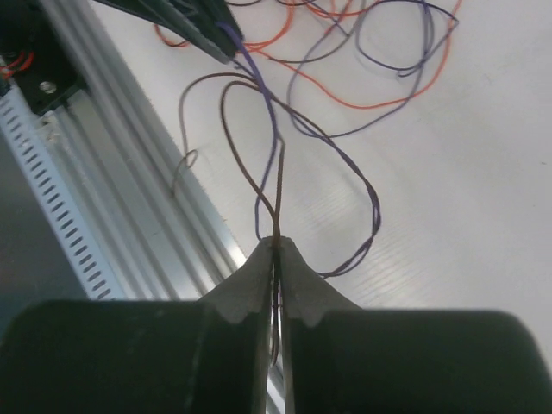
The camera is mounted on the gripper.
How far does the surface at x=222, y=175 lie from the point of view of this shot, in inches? 13.1 in
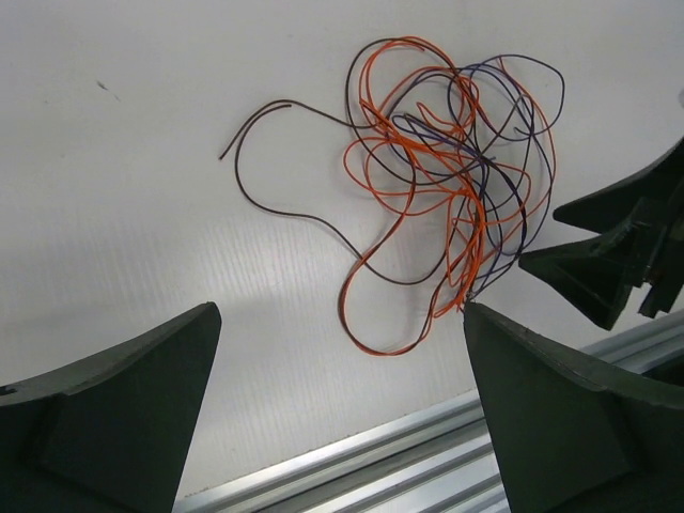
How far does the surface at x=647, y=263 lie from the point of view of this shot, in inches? 8.9 in
